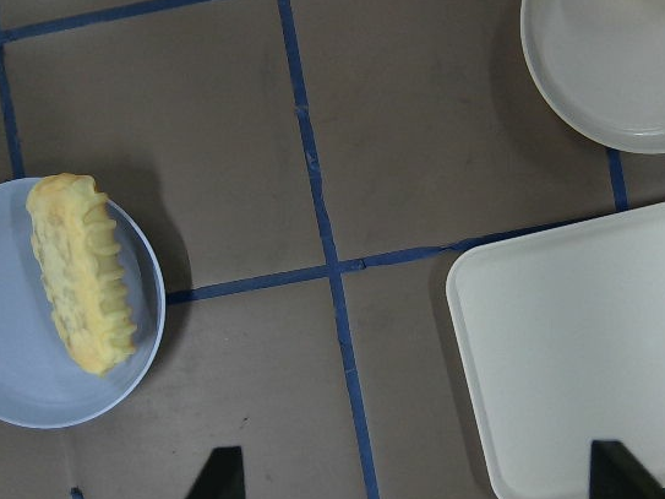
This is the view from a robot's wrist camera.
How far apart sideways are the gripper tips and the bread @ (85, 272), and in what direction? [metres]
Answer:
left 0.219 m
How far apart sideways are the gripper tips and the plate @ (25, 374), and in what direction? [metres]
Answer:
left 0.303 m
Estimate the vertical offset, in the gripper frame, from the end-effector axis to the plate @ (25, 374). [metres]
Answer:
down 0.081 m
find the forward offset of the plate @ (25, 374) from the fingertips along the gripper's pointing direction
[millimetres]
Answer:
307 mm
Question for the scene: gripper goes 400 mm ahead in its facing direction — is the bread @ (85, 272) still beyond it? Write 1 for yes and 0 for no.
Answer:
0
